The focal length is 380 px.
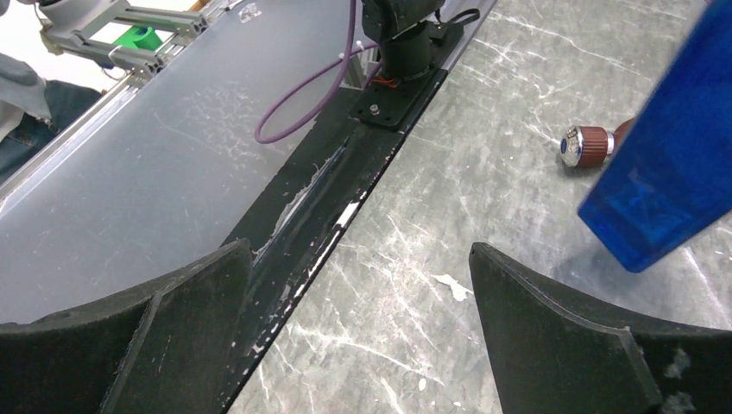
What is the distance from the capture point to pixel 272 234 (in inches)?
15.75

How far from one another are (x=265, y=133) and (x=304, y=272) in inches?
8.66

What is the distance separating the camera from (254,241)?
15.79 inches

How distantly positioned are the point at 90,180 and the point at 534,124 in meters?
0.604

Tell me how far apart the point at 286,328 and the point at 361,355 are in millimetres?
77

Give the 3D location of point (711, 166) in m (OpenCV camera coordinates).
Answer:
(0.163, -0.019, 0.178)

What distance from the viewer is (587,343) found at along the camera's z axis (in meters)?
0.067

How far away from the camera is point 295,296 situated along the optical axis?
0.358 metres

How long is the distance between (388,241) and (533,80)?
0.260 metres

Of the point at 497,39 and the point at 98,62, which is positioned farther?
the point at 98,62

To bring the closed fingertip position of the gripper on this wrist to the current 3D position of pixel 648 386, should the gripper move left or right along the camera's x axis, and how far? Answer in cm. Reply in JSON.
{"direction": "right", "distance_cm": 4.7}

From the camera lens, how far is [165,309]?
0.089 meters

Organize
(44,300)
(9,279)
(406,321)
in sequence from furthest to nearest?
(9,279), (44,300), (406,321)

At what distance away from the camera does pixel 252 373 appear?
0.328 metres

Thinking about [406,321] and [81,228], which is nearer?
[406,321]

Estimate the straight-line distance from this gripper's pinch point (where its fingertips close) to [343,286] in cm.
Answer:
21.2

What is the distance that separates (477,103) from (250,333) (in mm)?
347

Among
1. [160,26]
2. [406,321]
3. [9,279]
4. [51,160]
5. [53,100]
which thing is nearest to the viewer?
[406,321]

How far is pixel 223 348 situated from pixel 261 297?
0.252 metres

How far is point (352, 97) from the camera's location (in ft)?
1.611

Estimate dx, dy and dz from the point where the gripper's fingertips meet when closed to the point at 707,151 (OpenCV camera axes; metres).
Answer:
(0.167, -0.045, 0.030)

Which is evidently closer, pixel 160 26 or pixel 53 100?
pixel 160 26

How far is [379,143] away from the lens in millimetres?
438

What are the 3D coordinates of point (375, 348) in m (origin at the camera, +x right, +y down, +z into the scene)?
(0.002, 0.120, 0.313)

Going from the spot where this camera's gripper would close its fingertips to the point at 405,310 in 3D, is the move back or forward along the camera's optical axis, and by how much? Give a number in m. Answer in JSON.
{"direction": "forward", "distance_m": 0.175}

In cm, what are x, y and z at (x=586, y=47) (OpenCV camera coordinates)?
(25.6, -18.8, 44.4)

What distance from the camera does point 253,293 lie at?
36.8 cm
